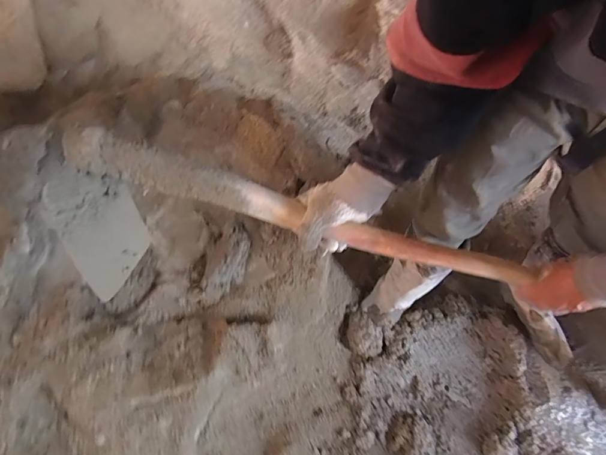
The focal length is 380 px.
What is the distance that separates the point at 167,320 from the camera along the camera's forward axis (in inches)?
34.79

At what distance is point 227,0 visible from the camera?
154.2 centimetres

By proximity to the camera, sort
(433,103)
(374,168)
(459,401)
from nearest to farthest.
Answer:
(433,103) < (374,168) < (459,401)

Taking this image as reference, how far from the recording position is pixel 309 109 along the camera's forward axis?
4.619 ft

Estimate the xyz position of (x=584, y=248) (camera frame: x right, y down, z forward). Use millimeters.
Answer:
(506, 37, 681)

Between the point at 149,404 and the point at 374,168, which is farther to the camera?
the point at 149,404

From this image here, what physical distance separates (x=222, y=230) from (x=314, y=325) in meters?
0.341

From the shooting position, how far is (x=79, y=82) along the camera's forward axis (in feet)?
4.618

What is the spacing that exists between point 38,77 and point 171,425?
4.231ft

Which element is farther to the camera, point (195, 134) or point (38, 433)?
point (195, 134)

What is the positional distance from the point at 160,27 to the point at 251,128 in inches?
29.35

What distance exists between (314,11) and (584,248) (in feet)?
4.432

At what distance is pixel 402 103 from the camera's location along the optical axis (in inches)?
16.75

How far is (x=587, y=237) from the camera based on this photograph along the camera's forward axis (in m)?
0.661

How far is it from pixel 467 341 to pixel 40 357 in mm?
1017

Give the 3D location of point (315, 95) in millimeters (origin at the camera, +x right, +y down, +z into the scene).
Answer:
(47, -501, 1439)

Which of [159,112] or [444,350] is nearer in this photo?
[444,350]

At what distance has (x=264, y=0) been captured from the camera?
1.537 m

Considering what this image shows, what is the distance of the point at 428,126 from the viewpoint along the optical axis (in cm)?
42.8

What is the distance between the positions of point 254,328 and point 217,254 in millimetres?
223

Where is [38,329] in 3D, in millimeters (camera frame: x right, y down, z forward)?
(-598, 230, 856)

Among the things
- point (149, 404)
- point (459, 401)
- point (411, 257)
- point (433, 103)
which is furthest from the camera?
point (459, 401)

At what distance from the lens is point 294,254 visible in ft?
3.081
